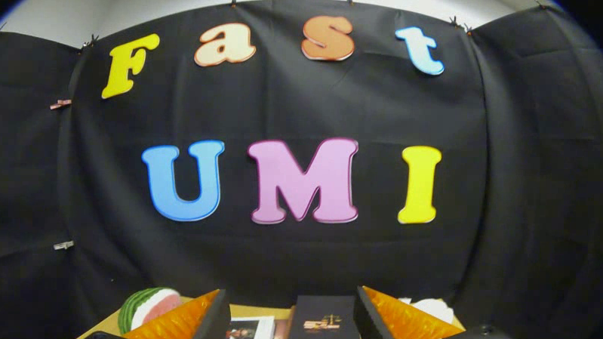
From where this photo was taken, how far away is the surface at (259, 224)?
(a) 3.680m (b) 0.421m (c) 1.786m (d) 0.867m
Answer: d
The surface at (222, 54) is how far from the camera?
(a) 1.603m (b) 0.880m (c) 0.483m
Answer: b
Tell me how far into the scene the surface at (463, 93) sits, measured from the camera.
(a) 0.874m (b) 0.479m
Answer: a
